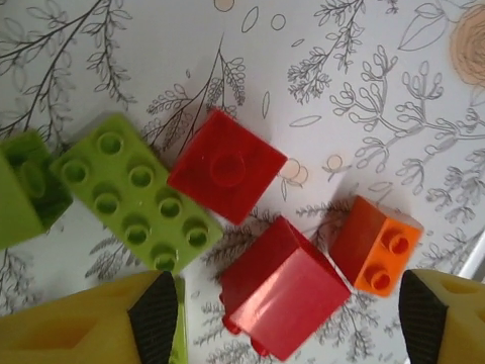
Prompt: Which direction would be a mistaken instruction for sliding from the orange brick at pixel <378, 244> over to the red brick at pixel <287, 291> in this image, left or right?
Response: Right.

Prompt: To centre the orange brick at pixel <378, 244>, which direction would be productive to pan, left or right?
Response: Right.

